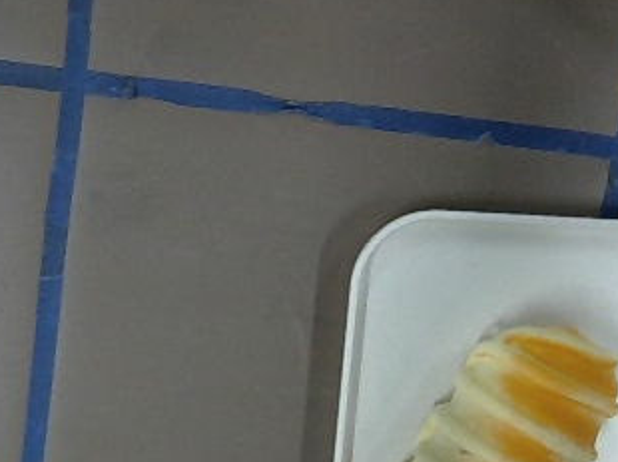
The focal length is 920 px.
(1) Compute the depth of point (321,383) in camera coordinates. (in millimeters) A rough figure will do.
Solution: 416
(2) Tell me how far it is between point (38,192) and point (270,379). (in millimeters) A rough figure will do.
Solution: 131
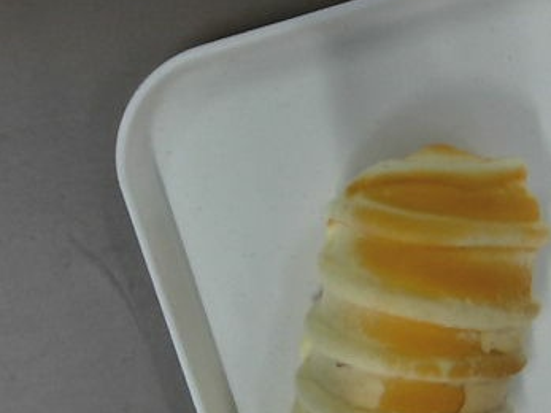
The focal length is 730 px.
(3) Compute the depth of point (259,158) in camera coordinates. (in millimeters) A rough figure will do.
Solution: 232
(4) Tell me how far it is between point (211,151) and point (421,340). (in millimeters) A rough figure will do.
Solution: 86
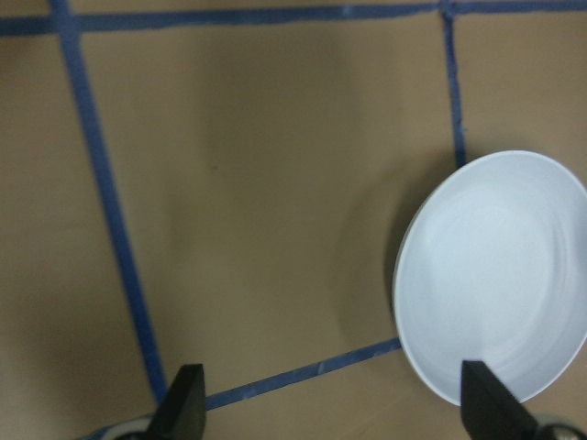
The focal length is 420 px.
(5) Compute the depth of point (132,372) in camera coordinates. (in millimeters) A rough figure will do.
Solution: 266
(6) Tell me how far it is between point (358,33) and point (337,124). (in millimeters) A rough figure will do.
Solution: 62
